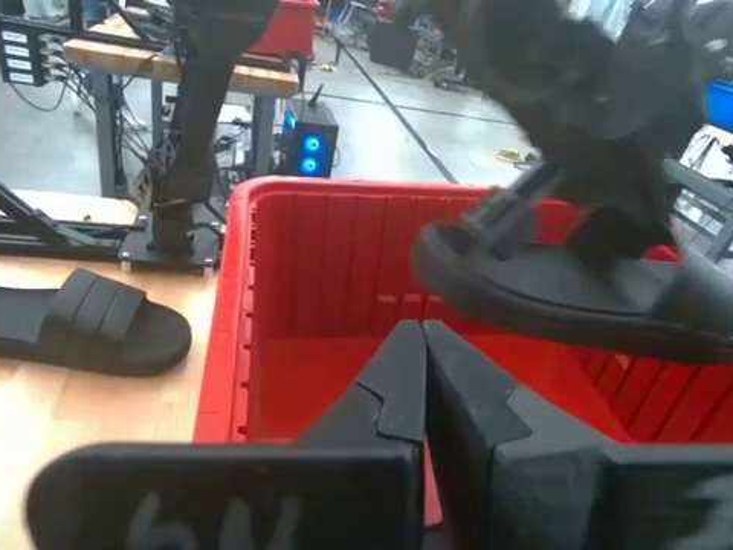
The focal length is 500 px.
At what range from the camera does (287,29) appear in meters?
2.02

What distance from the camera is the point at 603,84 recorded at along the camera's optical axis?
0.822 ft

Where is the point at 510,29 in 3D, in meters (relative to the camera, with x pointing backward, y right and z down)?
(-0.252, 0.074, -0.126)

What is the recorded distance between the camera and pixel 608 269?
12.17 inches

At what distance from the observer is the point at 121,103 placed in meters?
1.92

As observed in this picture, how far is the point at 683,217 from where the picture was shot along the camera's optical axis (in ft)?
12.18

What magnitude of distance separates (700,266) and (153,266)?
62.2 cm

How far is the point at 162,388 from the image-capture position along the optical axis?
20.20 inches

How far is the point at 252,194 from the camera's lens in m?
0.48

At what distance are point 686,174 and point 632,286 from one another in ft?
12.40

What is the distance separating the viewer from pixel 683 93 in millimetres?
225

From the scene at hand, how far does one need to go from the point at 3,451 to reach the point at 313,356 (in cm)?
29.9

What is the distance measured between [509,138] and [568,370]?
4970 millimetres

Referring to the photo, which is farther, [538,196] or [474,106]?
[474,106]

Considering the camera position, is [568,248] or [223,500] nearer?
[223,500]

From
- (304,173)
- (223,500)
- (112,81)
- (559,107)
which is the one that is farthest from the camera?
(304,173)

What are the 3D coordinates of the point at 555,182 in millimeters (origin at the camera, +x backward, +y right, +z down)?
(-297, 114, -56)

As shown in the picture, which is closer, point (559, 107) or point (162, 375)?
point (559, 107)

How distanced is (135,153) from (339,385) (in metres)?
2.00

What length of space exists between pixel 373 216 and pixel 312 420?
0.22 meters

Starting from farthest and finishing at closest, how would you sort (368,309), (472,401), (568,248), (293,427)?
(368,309), (293,427), (568,248), (472,401)

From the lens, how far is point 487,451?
2.47 inches

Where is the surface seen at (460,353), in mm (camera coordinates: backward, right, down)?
(-88, 17, 14)
